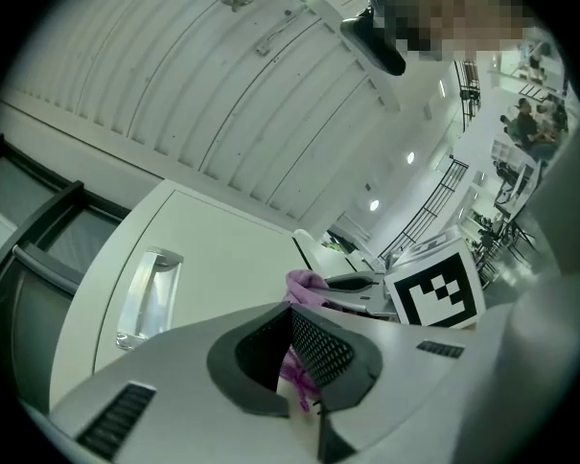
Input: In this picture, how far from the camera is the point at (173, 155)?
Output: about 0.91 meters
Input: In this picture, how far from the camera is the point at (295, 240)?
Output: about 0.38 meters
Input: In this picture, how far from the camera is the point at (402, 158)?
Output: about 4.38 meters
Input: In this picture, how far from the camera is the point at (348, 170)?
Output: about 1.43 meters
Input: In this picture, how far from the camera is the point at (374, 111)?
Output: about 1.17 meters
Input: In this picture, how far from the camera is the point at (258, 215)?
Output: about 1.33 meters
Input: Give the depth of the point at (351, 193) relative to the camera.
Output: about 1.46 meters
